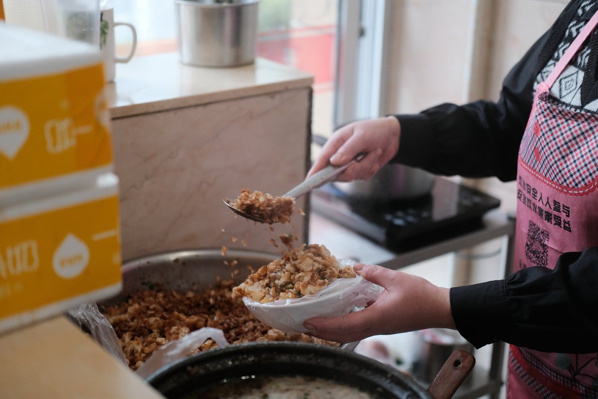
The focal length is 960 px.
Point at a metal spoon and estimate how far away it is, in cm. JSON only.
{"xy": [306, 185], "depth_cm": 140.9}
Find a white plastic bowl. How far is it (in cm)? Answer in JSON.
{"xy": [316, 303], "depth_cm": 120.0}
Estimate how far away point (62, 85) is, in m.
0.873
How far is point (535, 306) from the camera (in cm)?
119.9
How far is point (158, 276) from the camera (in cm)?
143.9
